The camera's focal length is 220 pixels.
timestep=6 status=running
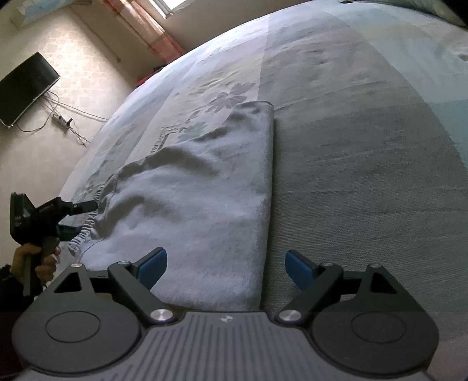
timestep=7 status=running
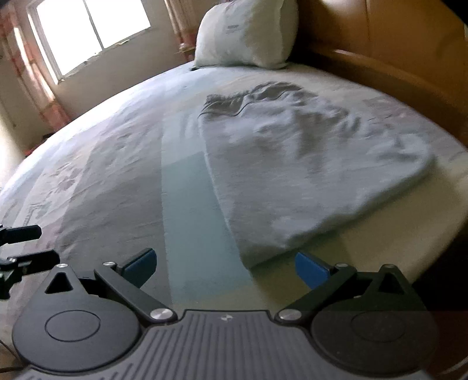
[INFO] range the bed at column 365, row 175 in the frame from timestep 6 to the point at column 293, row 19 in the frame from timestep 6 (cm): 79.8
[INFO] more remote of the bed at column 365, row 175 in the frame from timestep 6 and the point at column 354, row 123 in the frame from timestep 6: point at column 354, row 123 in the frame from timestep 6
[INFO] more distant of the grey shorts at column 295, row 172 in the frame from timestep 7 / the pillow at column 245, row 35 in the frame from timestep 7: pillow
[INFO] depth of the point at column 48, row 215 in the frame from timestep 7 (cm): 37.9
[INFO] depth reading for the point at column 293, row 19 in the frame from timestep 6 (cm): 58.3
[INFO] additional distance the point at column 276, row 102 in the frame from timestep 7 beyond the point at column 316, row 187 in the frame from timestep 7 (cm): 11.9
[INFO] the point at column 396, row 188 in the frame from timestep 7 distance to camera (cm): 17.0
